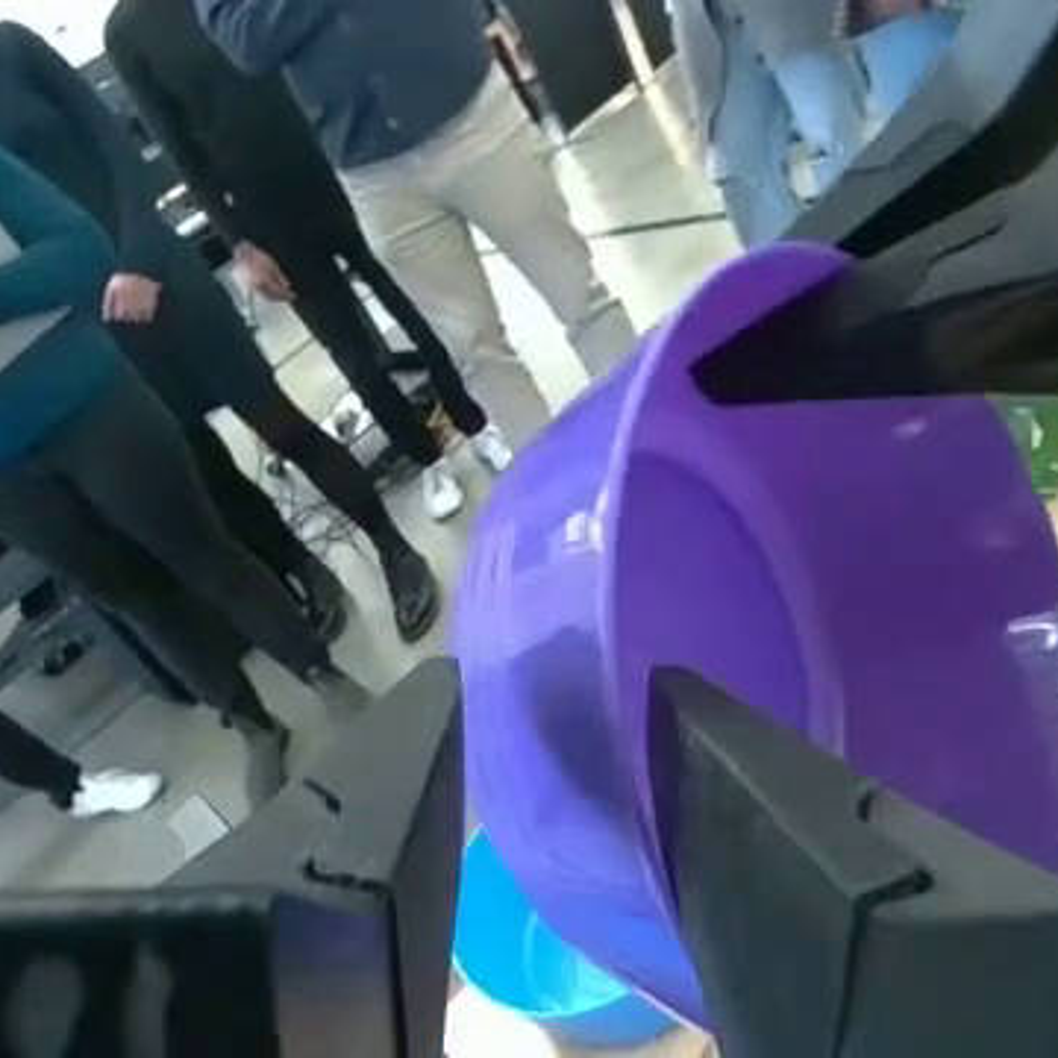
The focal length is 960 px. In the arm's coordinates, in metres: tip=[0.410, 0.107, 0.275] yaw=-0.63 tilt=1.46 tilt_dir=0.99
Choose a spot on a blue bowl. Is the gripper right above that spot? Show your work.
Blue bowl: pixel (530, 971)
Where the gripper would land: (563, 703)
Gap right in the picture ≈ -0.099 m
Gap up in the picture ≈ 0.182 m (measured in the arm's xy plane; from this camera angle, the point appears below the landing spot)
Picture right, in the arm's axes = (cos(yaw), sin(yaw)) = (cos(-0.63), sin(-0.63)) = (0.808, -0.589)
Picture up, in the arm's axes = (-sin(yaw), cos(yaw)) = (0.589, 0.808)
Move = gap right * picture right + gap up * picture up = -0.099 * (0.808, -0.589) + 0.182 * (0.589, 0.808) = (0.027, 0.205) m
Target = tip + move = (0.410, 0.107) + (0.027, 0.205) = (0.437, 0.312) m
Distance to move = sqrt(0.027^2 + 0.205^2) = 0.207 m
Lined up (within 0.02 m)? 0.207 >= 0.02, so no
